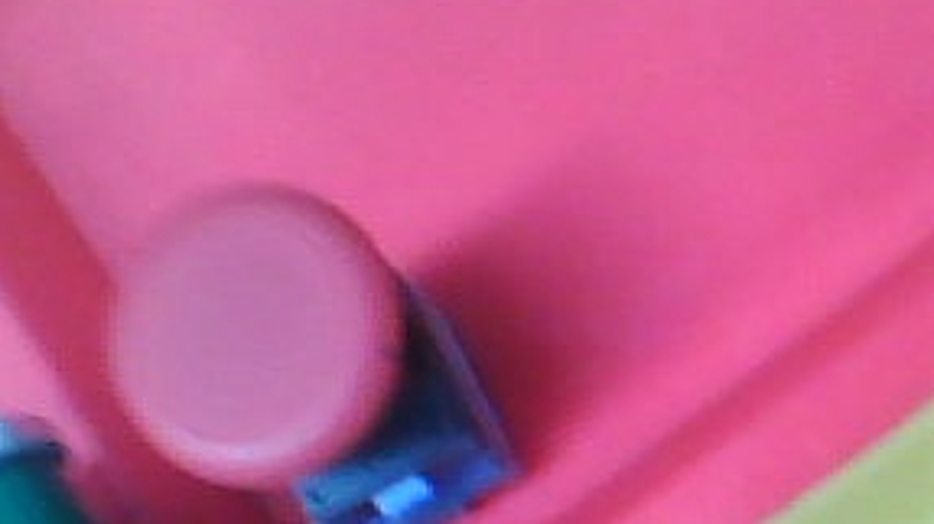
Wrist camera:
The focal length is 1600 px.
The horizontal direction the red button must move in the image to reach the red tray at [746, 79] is right.
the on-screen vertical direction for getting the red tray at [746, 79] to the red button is down
